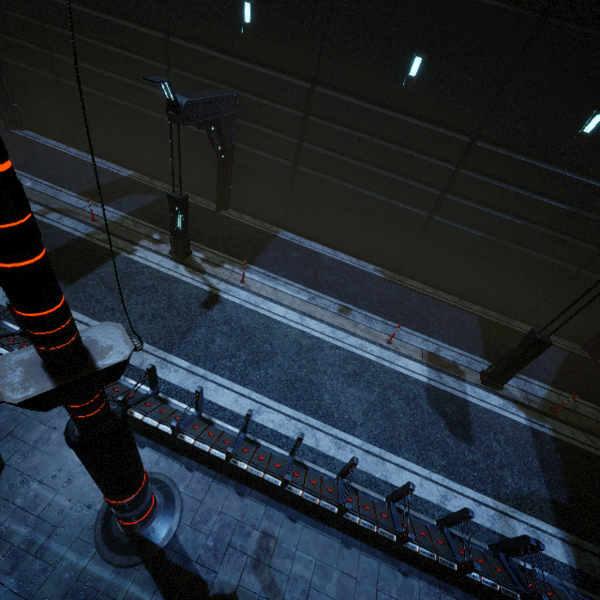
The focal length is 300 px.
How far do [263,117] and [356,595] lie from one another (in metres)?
14.5

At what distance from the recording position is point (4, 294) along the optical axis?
8.47 meters

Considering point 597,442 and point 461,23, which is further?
point 597,442

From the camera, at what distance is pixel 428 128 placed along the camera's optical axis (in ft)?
34.3

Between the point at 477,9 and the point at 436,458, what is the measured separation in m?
12.5

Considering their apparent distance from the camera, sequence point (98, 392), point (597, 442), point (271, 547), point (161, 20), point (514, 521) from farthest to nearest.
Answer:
1. point (161, 20)
2. point (597, 442)
3. point (514, 521)
4. point (271, 547)
5. point (98, 392)

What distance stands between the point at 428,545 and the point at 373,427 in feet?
9.47

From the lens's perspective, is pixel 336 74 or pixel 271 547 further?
pixel 336 74

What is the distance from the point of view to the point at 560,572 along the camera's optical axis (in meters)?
6.64

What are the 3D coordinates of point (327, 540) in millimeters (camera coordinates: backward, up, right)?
(-6086, -4878, 561)

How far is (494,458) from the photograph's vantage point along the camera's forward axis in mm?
8297

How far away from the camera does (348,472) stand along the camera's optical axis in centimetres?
637

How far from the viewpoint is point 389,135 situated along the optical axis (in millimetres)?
10945

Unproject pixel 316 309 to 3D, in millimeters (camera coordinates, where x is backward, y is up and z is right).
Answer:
(-11016, -361, 602)

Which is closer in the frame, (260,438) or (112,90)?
(260,438)

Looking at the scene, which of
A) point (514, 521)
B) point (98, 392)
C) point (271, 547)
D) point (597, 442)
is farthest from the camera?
point (597, 442)

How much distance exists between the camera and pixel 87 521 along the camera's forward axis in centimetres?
546

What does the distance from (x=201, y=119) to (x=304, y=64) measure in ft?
13.8

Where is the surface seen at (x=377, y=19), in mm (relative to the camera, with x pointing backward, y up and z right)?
(-9406, 8804, 2425)

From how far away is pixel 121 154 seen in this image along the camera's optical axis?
15.3m

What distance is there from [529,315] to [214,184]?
1590cm

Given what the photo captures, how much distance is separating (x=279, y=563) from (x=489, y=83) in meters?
13.9

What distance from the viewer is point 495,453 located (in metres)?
8.43
